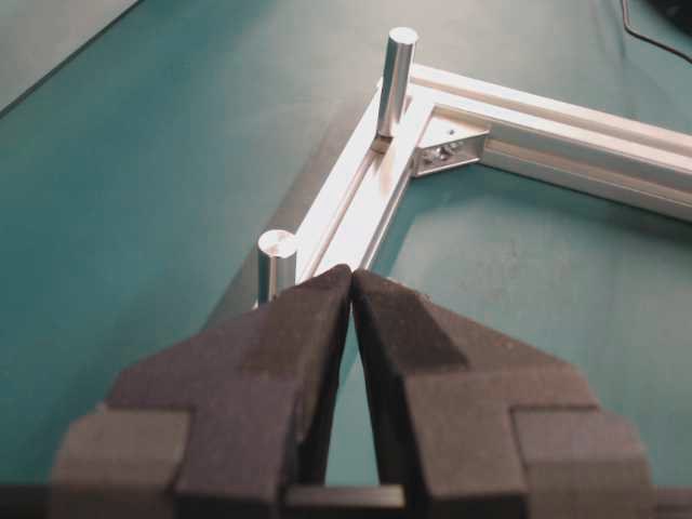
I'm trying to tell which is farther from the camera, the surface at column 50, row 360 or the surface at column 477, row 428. the surface at column 50, row 360
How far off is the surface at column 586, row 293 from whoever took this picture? approx. 12.2 inches
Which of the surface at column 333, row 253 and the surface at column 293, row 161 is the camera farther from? the surface at column 293, row 161
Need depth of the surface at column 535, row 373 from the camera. approx. 3.1 inches
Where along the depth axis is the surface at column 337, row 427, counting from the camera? approx. 10.1 inches
